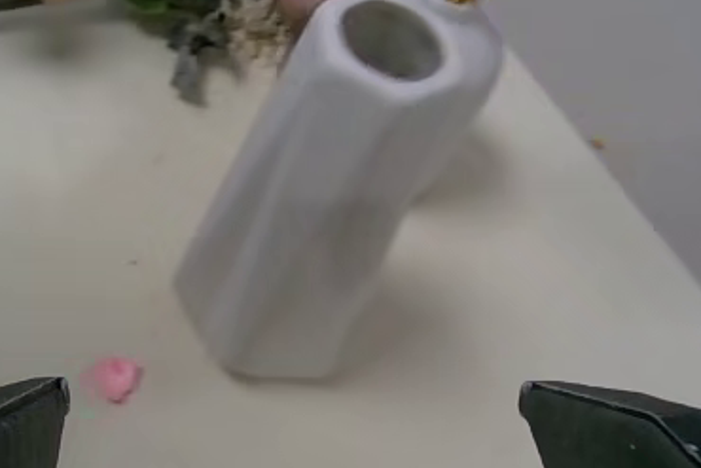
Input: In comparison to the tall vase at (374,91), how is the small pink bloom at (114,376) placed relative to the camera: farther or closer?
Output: farther
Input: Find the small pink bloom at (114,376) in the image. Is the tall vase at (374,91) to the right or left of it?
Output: right
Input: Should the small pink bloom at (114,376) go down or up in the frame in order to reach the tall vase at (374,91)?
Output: up
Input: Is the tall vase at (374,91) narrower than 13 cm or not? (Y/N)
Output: Y
